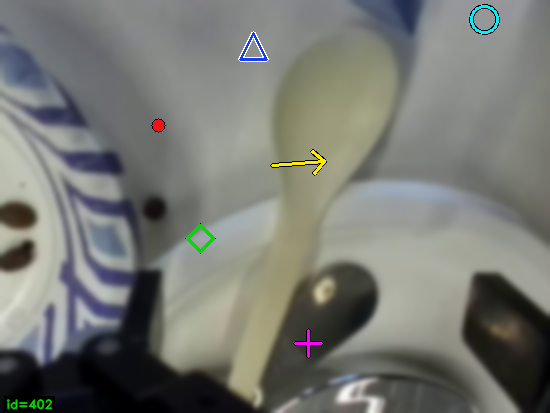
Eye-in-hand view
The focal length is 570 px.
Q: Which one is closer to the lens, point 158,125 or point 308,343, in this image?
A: Point 158,125 sits closer.
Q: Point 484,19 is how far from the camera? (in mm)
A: Depth: 195 mm.
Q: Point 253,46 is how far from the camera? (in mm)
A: Roughly 177 mm.
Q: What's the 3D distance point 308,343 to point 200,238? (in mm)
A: Best guess: 60 mm.
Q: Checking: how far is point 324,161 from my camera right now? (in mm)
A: I'd say 196 mm.
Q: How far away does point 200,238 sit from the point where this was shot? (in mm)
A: I'd say 189 mm.
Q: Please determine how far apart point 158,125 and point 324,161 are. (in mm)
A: Estimated: 57 mm.
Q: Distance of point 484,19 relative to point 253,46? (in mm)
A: About 76 mm.
